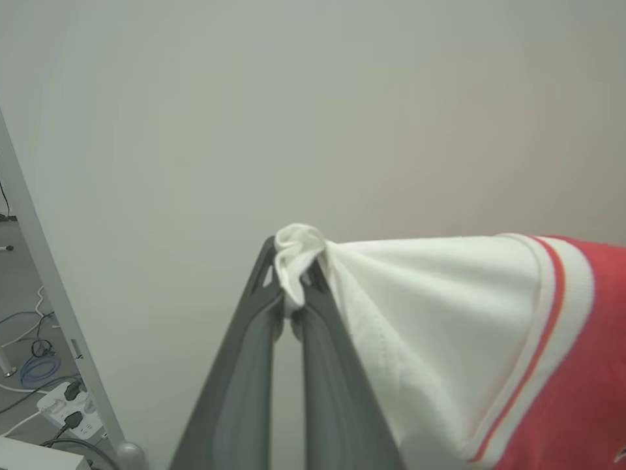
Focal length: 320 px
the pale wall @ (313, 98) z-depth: 0.263 m
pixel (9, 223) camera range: 1.965 m
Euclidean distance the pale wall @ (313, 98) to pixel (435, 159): 0.116 m
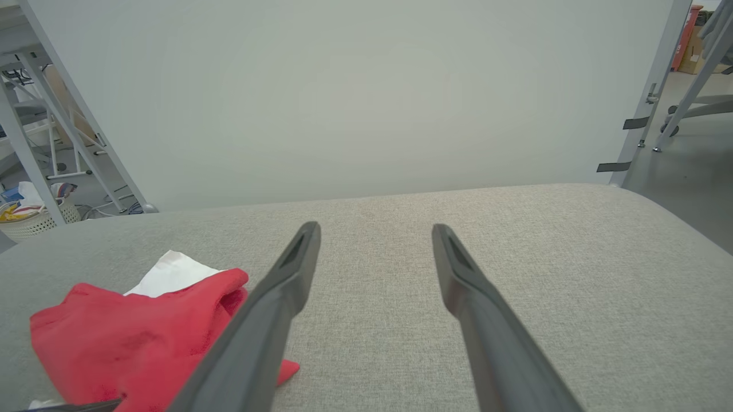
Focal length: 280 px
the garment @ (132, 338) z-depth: 0.206 m
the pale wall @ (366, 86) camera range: 0.530 m
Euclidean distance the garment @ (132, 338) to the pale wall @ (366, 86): 0.494 m
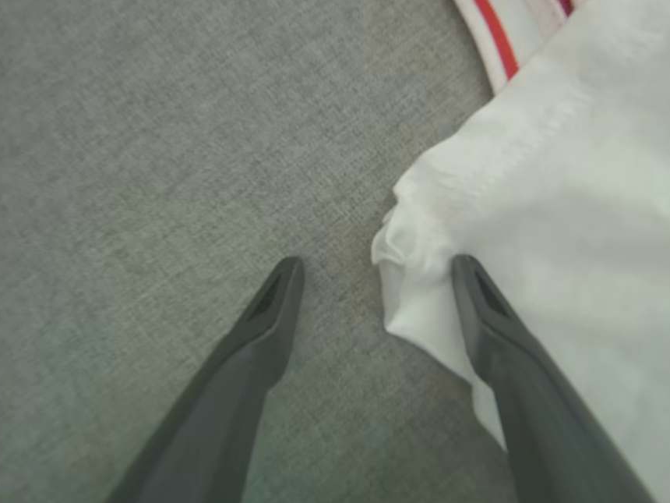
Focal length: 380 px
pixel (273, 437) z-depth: 0.092 m
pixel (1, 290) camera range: 0.099 m
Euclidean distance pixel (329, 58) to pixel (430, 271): 0.065 m
